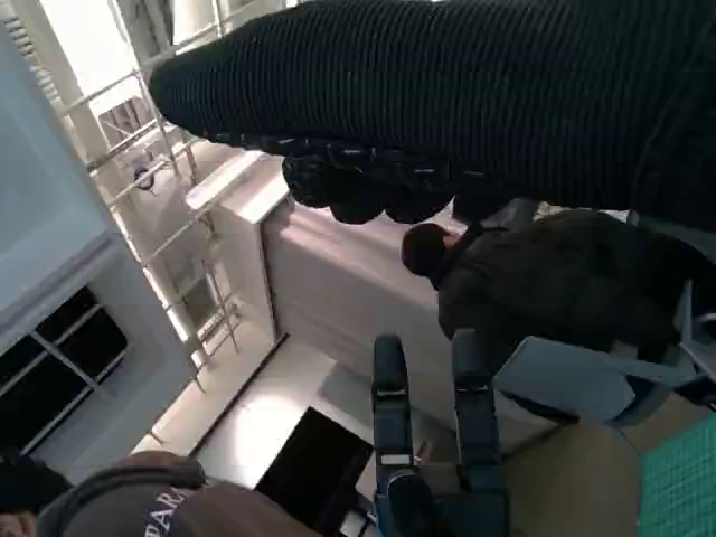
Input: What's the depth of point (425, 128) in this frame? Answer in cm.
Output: roughly 6.7 centimeters
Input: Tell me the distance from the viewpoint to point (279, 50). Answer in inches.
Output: roughly 2.8 inches
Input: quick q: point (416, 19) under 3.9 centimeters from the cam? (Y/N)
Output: N
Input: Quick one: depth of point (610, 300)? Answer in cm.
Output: roughly 83.1 centimeters
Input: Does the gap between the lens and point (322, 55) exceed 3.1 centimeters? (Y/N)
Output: Y
